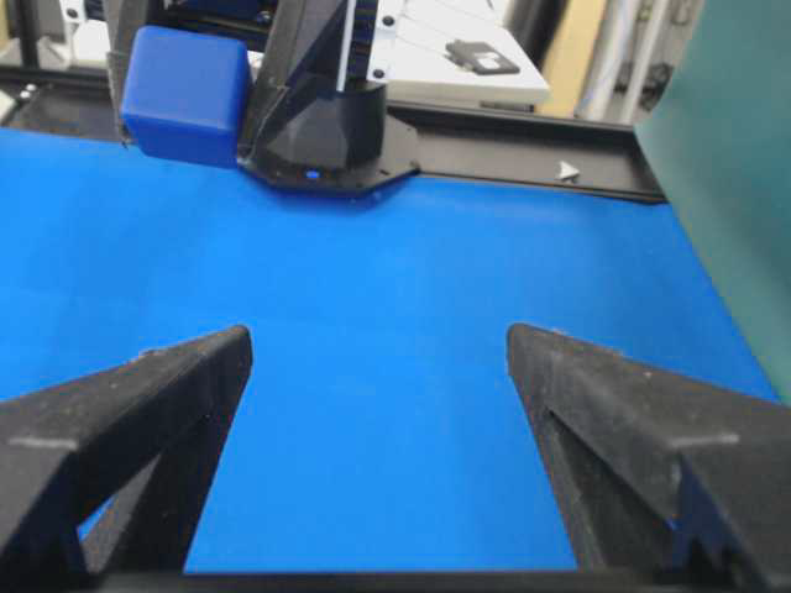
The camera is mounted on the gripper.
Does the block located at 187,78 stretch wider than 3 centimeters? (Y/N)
Y.
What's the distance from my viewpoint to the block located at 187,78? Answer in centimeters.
The block located at 187,78 has a depth from the camera of 28.0 centimeters.
